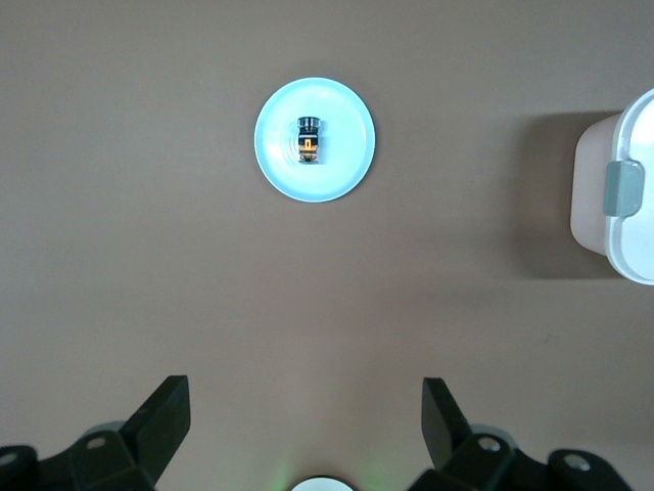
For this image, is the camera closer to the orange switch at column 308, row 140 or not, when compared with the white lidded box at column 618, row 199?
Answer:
No.
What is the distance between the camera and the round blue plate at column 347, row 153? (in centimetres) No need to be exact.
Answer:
61 centimetres.
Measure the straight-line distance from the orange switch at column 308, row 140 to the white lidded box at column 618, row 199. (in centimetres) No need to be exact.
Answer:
41 centimetres.
